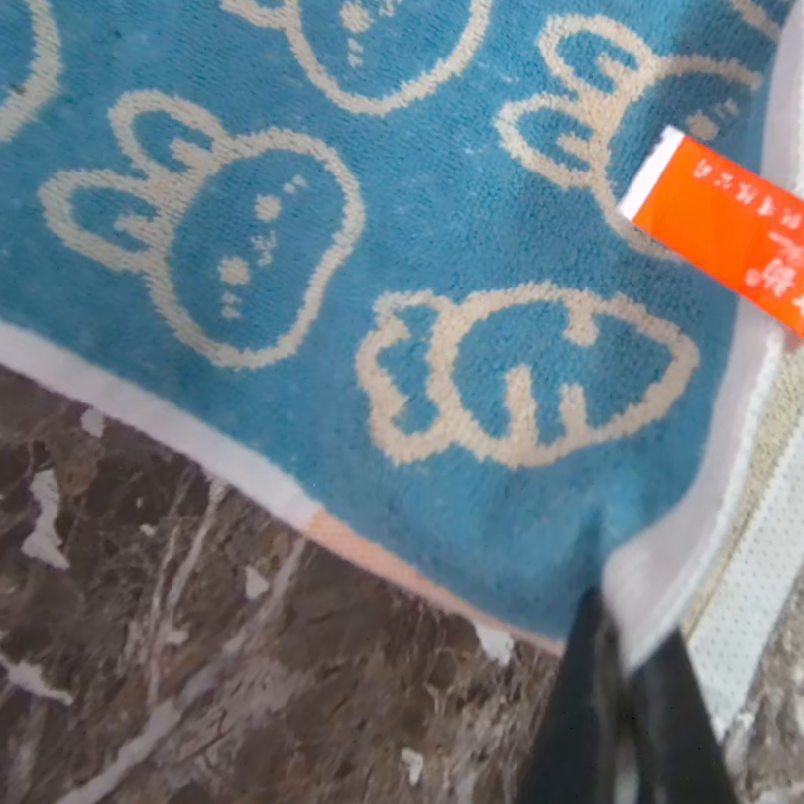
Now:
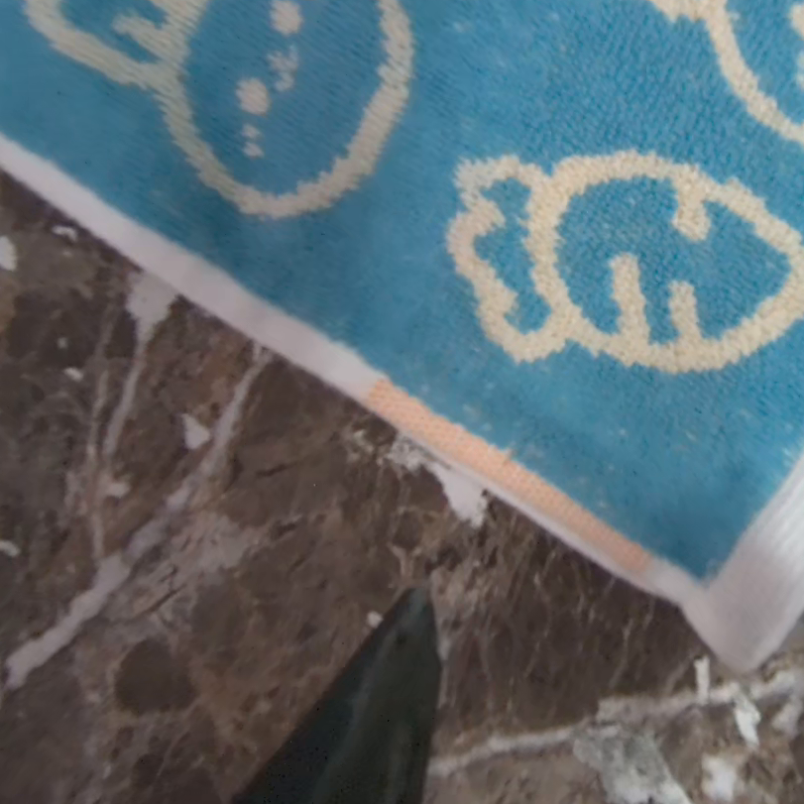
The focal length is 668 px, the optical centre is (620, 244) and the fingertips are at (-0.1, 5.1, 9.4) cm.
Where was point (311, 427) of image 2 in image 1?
[361, 577]
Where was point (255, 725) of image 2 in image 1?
out of view
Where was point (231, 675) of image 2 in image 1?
out of view
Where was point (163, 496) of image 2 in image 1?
[219, 643]
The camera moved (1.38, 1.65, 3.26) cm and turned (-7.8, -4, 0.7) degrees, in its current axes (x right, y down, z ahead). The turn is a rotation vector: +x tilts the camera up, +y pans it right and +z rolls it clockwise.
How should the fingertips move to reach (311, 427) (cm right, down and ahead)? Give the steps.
Match in image 1: (361, 577)
Lens distortion: small
Without the rotation = (361, 577) rotated by (7.8, 4, -0.7) degrees = (429, 466)
Parallax in x = 429 − 311 = 118 px
Pixels from centre = 429 − 620 = -191 px
Depth = (focal length × move right − pixels from centre × move ahead) ÷ parallax = (668 × 1.38 − (-191) × 3.26) ÷ 118 = (921.84 − (-622.66)) ÷ 118 = 1544.5 ÷ 118 = 13.1 cm
Right of the camera ≈ -6.0 cm
Down from the camera ≈ 3.4 cm
From the fingertips = (right, down, depth) − fingertips = (-6.0, 3.4, 13.1) − (-0.1, 5.1, 9.4) = (-5.9, -1.7, 3.7) cm
Between the fingers? no
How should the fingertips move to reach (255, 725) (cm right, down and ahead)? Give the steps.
Match in image 1: out of view, so can't triangulate
Depth ≈ 13.8 cm
Right of the camera ≈ -7.5 cm
Down from the camera ≈ 9.3 cm
From the fingertips = (right, down, depth) − fingertips = (-7.5, 9.3, 13.8) − (-0.1, 5.1, 9.4) = (-7.4, 4.2, 4.4) cm
Between the fingers? no
